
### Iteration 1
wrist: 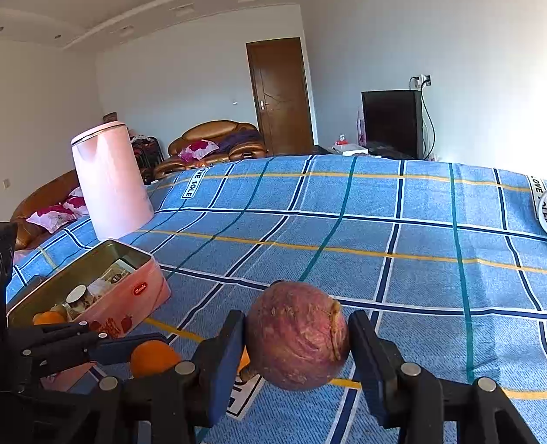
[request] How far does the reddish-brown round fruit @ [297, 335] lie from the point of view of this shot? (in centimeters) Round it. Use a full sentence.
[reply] In this image, the depth of the reddish-brown round fruit @ [297, 335] is roughly 9cm.
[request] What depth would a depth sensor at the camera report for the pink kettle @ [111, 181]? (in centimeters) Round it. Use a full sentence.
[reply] In camera coordinates, the pink kettle @ [111, 181] has a depth of 43cm.

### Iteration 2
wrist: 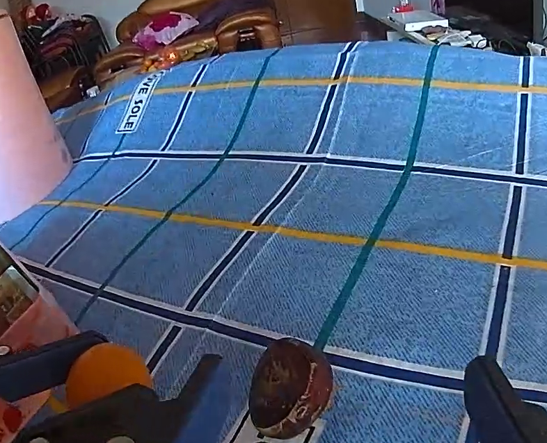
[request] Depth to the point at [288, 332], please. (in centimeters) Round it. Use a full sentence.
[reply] Along the camera's viewing axis, the point at [288, 332] is 20cm out.
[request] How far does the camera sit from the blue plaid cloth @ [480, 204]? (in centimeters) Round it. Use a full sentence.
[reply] In camera coordinates, the blue plaid cloth @ [480, 204] has a depth of 24cm.

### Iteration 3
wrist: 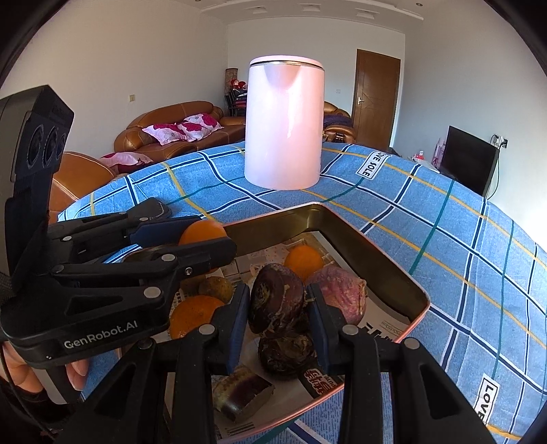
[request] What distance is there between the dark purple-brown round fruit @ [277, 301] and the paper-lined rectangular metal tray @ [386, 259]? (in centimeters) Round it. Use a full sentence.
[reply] The Euclidean distance from the dark purple-brown round fruit @ [277, 301] to the paper-lined rectangular metal tray @ [386, 259] measures 10cm.
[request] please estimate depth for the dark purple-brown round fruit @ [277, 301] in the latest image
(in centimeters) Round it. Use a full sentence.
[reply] Along the camera's viewing axis, the dark purple-brown round fruit @ [277, 301] in the latest image is 10cm out.
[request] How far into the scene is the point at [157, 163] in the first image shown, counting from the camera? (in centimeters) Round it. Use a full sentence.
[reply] The point at [157, 163] in the first image shown lies at roughly 398cm from the camera.
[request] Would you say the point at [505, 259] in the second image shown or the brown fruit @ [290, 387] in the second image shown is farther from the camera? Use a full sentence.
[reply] For the point at [505, 259] in the second image shown versus the brown fruit @ [290, 387] in the second image shown, the deeper object is the point at [505, 259] in the second image shown.
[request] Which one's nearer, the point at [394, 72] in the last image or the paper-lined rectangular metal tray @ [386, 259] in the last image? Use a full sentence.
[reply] Checking the point at [394, 72] in the last image against the paper-lined rectangular metal tray @ [386, 259] in the last image, the one with less depth is the paper-lined rectangular metal tray @ [386, 259] in the last image.
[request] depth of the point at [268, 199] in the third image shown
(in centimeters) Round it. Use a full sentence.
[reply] The depth of the point at [268, 199] in the third image shown is 30cm.
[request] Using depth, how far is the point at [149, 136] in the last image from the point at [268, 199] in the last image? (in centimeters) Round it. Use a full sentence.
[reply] The real-world distance between the point at [149, 136] in the last image and the point at [268, 199] in the last image is approximately 227cm.
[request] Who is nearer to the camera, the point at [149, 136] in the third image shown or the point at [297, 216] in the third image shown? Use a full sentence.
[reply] Between the point at [149, 136] in the third image shown and the point at [297, 216] in the third image shown, the one that comes first in depth is the point at [297, 216] in the third image shown.
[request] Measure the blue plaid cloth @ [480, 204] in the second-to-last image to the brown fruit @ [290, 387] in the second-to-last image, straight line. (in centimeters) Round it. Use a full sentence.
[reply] The distance of the blue plaid cloth @ [480, 204] in the second-to-last image from the brown fruit @ [290, 387] in the second-to-last image is about 17cm.
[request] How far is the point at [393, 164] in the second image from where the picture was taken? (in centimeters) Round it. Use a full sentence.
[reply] In camera coordinates, the point at [393, 164] in the second image has a depth of 29cm.
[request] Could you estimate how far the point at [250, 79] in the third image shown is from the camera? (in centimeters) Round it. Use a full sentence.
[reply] The camera's distance to the point at [250, 79] in the third image shown comes out to 25cm.
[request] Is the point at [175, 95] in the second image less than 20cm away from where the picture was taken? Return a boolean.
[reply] false
